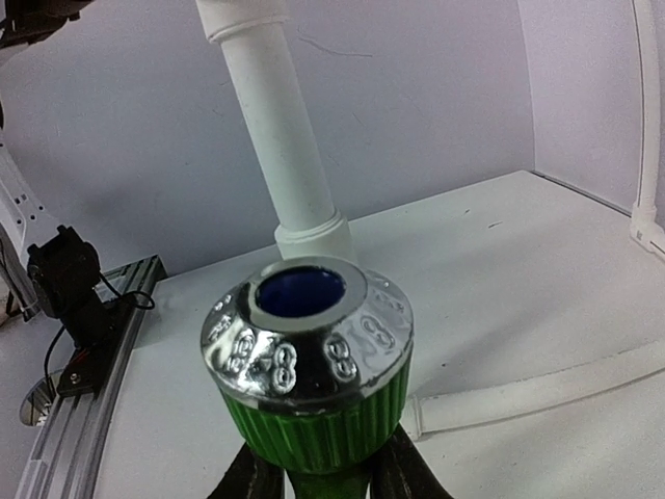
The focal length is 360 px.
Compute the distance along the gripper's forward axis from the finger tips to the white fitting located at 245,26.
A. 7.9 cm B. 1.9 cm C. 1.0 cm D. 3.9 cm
A
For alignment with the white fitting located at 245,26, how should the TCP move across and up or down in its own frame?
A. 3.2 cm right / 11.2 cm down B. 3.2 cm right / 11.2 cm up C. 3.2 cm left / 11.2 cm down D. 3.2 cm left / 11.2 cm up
D
